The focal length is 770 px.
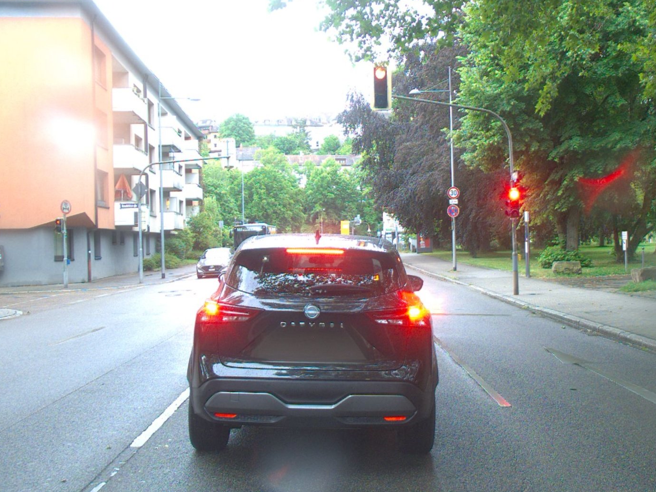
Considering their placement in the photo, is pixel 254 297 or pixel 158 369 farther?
pixel 158 369

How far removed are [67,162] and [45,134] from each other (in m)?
1.49

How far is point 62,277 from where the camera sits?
34.4m

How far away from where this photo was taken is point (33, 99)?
3357 cm

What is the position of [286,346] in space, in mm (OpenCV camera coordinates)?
(-276, 637, 5112)

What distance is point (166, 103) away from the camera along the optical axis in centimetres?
5676

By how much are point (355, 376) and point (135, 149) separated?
4151cm

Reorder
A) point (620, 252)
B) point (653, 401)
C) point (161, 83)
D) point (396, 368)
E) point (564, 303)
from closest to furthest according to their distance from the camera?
point (396, 368) → point (653, 401) → point (564, 303) → point (620, 252) → point (161, 83)

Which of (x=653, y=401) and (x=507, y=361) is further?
(x=507, y=361)

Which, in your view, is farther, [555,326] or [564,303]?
[564,303]

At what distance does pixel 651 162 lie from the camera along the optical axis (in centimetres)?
3119

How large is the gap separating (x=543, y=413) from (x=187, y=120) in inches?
2394

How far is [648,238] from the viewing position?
35.9 metres

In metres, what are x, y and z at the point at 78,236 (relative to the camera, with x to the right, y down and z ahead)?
(-11.26, -0.40, 34.96)

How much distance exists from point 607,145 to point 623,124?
242 cm

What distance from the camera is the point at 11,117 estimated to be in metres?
33.5

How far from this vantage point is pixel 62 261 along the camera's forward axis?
34.4 m

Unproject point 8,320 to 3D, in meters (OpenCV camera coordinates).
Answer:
(-7.67, 1.70, 18.61)

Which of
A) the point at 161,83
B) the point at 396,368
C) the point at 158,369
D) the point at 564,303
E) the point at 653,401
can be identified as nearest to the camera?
the point at 396,368

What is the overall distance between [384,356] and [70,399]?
4.25 metres

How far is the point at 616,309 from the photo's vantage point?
55.4ft

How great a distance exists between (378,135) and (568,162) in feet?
103

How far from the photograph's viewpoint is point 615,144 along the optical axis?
3117 centimetres
